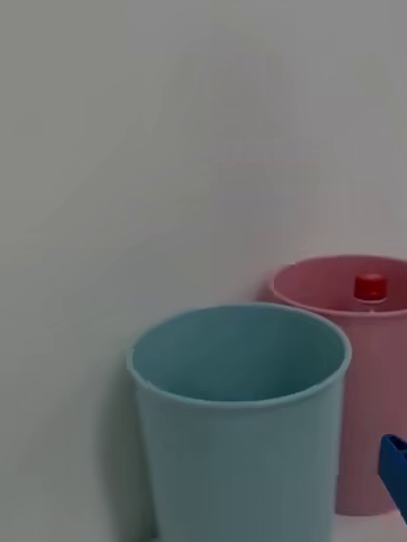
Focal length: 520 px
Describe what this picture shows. A light blue bin stands in front of a pink bin with a red-capped object inside it, both against a plain pale wall, with part of a dark blue object at the right edge.
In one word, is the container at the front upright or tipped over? Upright
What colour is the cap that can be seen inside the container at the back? Red
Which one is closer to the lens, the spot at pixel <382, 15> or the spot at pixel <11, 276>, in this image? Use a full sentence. Of the spot at pixel <382, 15> and the spot at pixel <11, 276>, nearest the camera position is the spot at pixel <11, 276>.
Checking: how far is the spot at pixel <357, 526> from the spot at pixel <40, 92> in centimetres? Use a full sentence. distance from the spot at pixel <357, 526> to the spot at pixel <40, 92> is roughly 47.3 cm
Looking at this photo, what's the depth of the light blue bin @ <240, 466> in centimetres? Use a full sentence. The light blue bin @ <240, 466> appears at a camera distance of 33.3 cm.
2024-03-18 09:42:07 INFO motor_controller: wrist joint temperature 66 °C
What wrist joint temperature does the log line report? 66 °C
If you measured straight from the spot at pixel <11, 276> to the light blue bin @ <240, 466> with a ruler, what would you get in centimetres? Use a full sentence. Taking depth into account, the spot at pixel <11, 276> and the light blue bin @ <240, 466> are 20.0 cm apart.
